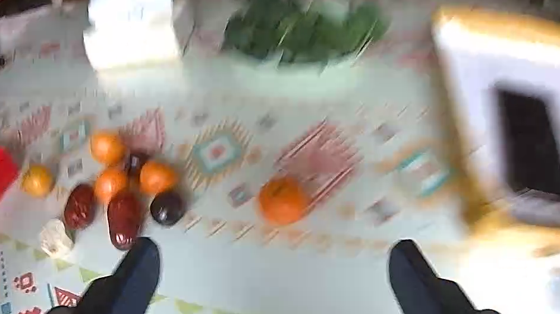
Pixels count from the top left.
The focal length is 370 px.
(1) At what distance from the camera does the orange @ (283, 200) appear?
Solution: 26.0 centimetres
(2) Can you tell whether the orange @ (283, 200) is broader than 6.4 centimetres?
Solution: No
